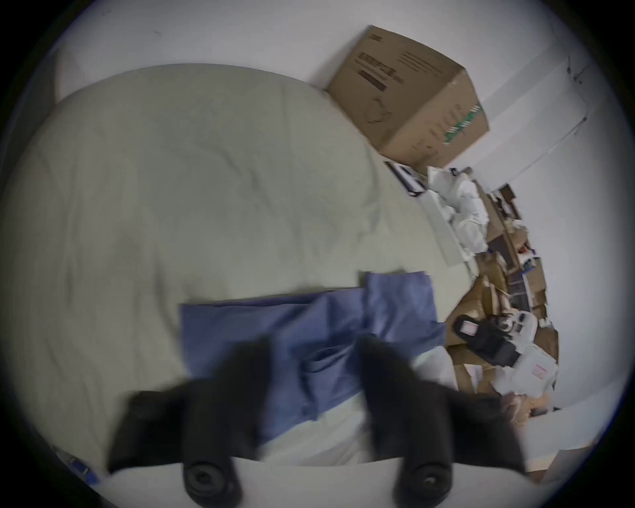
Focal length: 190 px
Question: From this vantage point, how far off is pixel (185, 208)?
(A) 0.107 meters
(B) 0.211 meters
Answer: B

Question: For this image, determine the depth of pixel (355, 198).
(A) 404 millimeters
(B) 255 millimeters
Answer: A

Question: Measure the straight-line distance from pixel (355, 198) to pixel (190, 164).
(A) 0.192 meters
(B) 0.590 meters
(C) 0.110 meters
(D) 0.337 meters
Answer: D

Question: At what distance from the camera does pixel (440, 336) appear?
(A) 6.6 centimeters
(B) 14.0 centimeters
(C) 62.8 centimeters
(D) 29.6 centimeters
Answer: D

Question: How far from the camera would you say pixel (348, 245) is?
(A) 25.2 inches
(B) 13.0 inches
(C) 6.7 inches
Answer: B

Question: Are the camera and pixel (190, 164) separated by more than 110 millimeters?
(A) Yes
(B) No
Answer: A

